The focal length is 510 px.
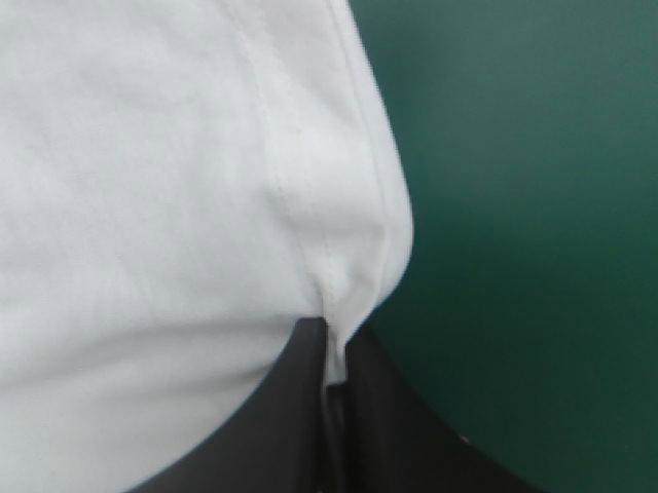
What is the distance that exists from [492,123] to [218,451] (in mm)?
82

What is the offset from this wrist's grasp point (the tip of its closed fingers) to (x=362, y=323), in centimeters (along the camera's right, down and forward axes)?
(0.6, -1.0, -0.9)

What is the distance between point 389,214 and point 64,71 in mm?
77

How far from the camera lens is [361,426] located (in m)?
0.078

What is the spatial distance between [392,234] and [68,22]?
0.273 feet

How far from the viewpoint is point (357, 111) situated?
0.361ft

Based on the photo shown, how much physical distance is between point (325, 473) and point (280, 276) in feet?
0.139

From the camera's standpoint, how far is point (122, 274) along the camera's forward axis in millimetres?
119

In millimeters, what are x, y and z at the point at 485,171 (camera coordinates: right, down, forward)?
(35, -11, 112)

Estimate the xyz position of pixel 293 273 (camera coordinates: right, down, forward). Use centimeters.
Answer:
(-0.8, 1.2, 11.8)

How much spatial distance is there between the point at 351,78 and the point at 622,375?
9.8cm

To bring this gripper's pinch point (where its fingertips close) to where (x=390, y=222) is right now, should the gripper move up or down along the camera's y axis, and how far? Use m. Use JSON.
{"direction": "up", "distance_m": 0.032}

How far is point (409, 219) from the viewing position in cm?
11.4

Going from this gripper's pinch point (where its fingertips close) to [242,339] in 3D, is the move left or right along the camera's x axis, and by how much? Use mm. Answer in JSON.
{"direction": "left", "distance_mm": 22}

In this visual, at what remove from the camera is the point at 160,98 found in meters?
0.113

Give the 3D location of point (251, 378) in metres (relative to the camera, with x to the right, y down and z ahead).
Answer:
(-0.019, 0.038, 0.124)

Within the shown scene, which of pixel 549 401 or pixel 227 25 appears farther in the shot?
pixel 549 401

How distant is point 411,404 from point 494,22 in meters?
0.075

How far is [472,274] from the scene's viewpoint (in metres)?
0.120

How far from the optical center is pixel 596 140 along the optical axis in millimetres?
109

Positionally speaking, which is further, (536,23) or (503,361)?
(503,361)

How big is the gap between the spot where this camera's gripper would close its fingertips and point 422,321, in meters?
0.023

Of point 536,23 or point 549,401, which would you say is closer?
point 536,23

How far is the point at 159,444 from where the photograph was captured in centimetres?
12.8

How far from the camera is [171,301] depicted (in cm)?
11.9
